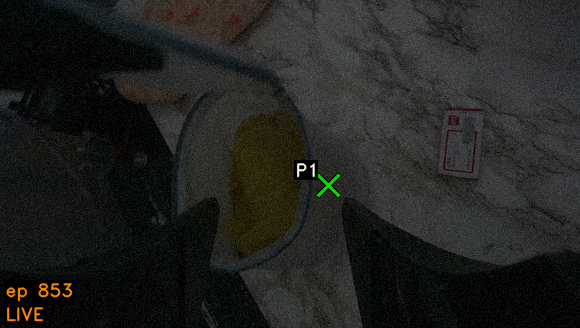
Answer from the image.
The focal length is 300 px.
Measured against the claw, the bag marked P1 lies right.
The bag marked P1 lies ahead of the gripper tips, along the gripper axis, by 5 cm.
